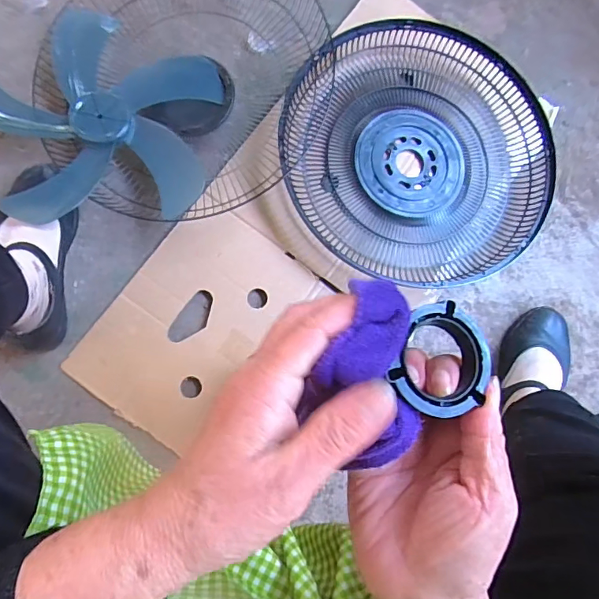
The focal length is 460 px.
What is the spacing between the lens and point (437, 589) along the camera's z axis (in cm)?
20.9

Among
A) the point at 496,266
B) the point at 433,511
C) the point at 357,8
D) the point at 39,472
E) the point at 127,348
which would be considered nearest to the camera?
the point at 433,511

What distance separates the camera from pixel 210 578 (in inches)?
13.43

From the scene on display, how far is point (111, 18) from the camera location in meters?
0.665

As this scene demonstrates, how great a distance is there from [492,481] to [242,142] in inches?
23.49

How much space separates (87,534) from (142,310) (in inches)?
17.19

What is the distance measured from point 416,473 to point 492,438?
46 mm

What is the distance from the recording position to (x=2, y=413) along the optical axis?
0.958 ft

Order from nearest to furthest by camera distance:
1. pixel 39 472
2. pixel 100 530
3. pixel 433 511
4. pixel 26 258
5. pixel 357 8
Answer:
pixel 100 530
pixel 433 511
pixel 39 472
pixel 26 258
pixel 357 8

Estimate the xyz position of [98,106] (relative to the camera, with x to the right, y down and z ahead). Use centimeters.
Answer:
(-27.1, -26.0, 61.6)

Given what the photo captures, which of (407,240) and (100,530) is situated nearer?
(100,530)

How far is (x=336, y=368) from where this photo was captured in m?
0.203

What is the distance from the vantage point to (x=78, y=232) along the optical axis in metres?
0.634

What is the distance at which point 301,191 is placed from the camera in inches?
26.59

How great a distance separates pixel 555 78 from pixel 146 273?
75.0 cm

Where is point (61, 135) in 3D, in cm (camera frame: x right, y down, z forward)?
(-32.9, -22.7, 63.4)

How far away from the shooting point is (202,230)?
0.648 m

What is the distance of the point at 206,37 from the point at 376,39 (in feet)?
0.856

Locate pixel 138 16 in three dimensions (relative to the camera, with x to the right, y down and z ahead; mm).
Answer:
(-239, -419, 680)

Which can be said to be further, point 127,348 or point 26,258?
point 127,348

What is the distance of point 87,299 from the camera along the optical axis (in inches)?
24.54

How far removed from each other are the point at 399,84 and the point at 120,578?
742 mm

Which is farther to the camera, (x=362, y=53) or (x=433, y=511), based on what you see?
(x=362, y=53)
